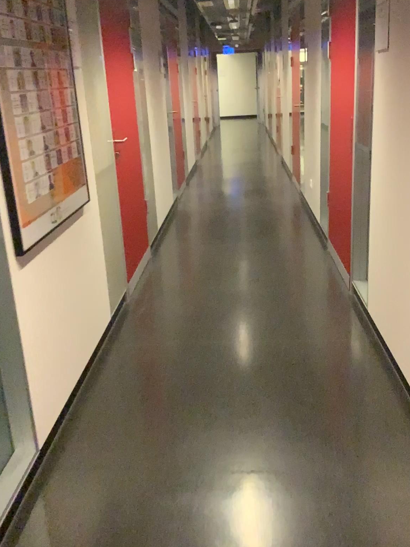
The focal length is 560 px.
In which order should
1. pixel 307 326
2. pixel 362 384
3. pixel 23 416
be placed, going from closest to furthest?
pixel 23 416
pixel 362 384
pixel 307 326

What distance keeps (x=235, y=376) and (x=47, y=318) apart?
976mm

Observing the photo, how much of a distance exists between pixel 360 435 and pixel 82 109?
208cm

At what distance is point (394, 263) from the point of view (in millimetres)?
2596

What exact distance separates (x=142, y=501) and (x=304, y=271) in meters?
2.50

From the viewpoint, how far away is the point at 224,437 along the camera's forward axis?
2330 mm

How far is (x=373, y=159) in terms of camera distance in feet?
9.58

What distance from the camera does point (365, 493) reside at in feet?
6.48

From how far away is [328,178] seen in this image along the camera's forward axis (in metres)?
3.95

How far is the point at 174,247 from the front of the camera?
4837mm

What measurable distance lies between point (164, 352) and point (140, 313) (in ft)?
1.96

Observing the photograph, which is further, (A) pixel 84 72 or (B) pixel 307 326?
(B) pixel 307 326

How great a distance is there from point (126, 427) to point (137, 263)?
2.08 m

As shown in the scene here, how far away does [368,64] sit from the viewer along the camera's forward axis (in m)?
3.29

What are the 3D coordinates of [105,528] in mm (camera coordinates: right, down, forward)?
(-326, 835, 1912)

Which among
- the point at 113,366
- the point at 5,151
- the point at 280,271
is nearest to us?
the point at 5,151

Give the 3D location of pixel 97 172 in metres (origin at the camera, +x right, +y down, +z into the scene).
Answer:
(-0.61, -0.58, 3.22)

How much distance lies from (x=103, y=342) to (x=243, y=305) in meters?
0.93

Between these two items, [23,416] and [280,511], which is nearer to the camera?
[280,511]

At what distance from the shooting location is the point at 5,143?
1.88m

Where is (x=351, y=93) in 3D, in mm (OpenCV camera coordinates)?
(924, -1130, 3475)

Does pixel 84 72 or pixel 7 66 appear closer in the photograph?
pixel 7 66

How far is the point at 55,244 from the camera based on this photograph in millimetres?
2357
